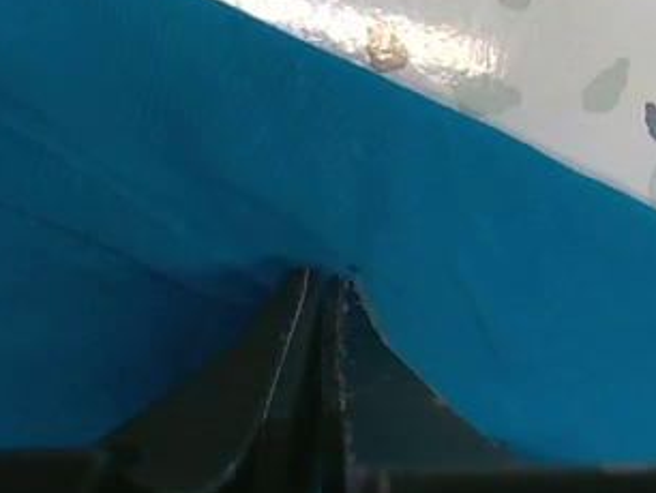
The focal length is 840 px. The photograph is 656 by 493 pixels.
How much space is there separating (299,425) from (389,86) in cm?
9.1

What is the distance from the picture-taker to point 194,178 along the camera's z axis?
0.153m

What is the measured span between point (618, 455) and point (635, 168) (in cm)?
7.2

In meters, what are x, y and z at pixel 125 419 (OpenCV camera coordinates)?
(-0.038, 0.032, 0.164)

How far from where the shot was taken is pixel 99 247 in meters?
0.153

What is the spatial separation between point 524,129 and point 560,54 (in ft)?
0.061

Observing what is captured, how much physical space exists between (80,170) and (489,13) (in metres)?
0.089

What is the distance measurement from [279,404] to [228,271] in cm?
7.4

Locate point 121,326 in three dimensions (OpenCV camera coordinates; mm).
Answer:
(-38, 14, 159)

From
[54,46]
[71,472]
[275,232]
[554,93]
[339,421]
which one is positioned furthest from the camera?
[554,93]

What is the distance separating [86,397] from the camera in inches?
6.32

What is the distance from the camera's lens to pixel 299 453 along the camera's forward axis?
83 mm

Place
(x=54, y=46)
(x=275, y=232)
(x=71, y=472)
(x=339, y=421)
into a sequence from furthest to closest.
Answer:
(x=275, y=232)
(x=54, y=46)
(x=339, y=421)
(x=71, y=472)

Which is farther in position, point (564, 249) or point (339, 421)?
point (564, 249)

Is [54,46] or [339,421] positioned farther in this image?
[54,46]

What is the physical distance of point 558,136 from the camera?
18.5 centimetres

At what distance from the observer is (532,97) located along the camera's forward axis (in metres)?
0.180

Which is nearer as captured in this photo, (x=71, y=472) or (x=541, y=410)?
(x=71, y=472)

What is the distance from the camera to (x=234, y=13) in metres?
0.149

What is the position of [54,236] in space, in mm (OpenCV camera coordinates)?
(-48, -2, 149)

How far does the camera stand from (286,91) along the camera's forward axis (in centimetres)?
15.5

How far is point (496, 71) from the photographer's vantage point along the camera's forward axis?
176 millimetres
